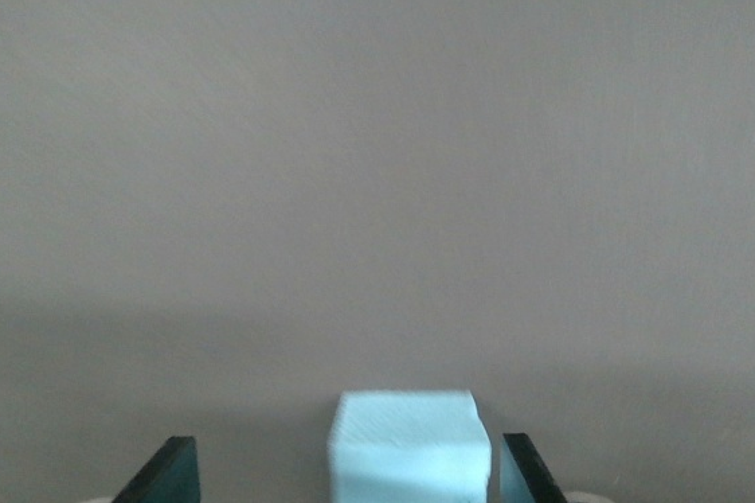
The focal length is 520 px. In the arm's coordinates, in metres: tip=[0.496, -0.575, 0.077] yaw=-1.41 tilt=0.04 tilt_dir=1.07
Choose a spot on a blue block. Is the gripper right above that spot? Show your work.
Blue block: at (399, 488)
Spot straight below the gripper: (364, 414)
Offset right in the picture ~ 0.014 m
Offset up in the picture ~ -0.021 m
Picture right, in the arm's axes = (cos(yaw), sin(yaw)) = (cos(-1.41), sin(-1.41)) = (0.160, -0.987)
Picture up, in the arm's axes = (-sin(yaw), cos(yaw)) = (0.987, 0.160)
Move = offset right * picture right + offset up * picture up = 0.014 * (0.160, -0.987) + (-0.021) * (0.987, 0.160) = (-0.018, -0.017) m
Goal = tip + move = (0.496, -0.575) + (-0.018, -0.017) = (0.478, -0.592) m
Distance to move = sqrt((-0.018)**2 + (-0.017)**2) = 0.025 m
Lined up (within 0.02 m)? 0.025 >= 0.02, so no
